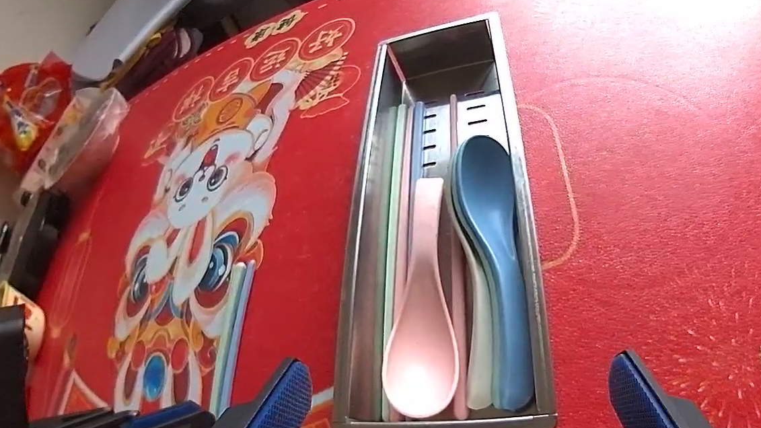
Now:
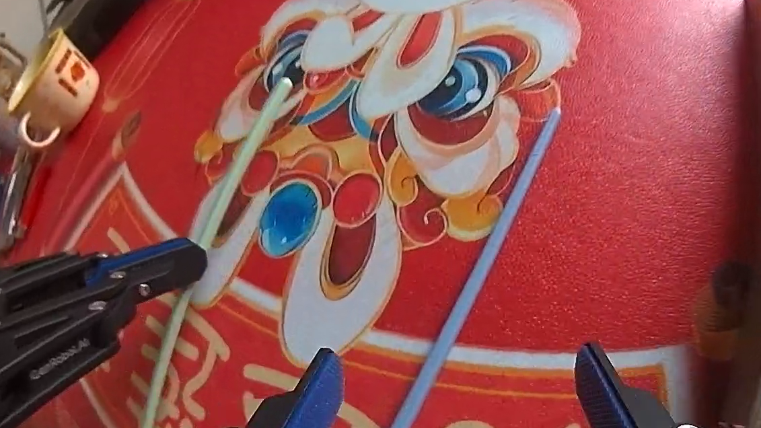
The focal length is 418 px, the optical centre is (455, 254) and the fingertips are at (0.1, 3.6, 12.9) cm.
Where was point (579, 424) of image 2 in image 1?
out of view
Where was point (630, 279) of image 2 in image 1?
[305, 349]
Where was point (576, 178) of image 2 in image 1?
[271, 298]
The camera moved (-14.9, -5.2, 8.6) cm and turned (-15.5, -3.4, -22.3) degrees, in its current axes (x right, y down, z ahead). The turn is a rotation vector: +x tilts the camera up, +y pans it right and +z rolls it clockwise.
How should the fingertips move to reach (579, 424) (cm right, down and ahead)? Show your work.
In image 1: out of view, so can't triangulate
Depth ≈ 14.5 cm
Right of the camera ≈ 4.8 cm
Down from the camera ≈ 6.5 cm
From the fingertips = (right, down, depth) − fingertips = (4.8, 6.5, 14.5) − (0.1, 3.6, 12.9) = (4.7, 2.9, 1.6) cm
Between the fingers? no
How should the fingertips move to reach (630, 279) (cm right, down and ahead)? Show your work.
In image 1: (305, 349)
Lens distortion: too large to triangulate
Depth ≈ 15.8 cm
Right of the camera ≈ 7.1 cm
Down from the camera ≈ 1.0 cm
From the fingertips = (right, down, depth) − fingertips = (7.1, 1.0, 15.8) − (0.1, 3.6, 12.9) = (7.0, -2.6, 2.9) cm
Between the fingers? no
